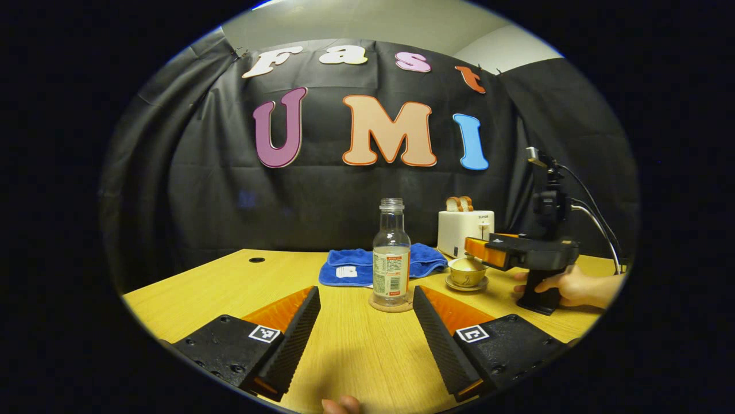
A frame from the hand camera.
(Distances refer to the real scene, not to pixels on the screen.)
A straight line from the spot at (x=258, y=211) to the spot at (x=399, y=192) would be 0.51 m long.
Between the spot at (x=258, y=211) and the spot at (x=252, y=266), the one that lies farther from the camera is the spot at (x=258, y=211).
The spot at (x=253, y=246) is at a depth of 0.58 m.
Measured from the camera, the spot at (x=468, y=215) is 0.43 m away.
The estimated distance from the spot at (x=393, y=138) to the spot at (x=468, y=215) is 0.38 m.
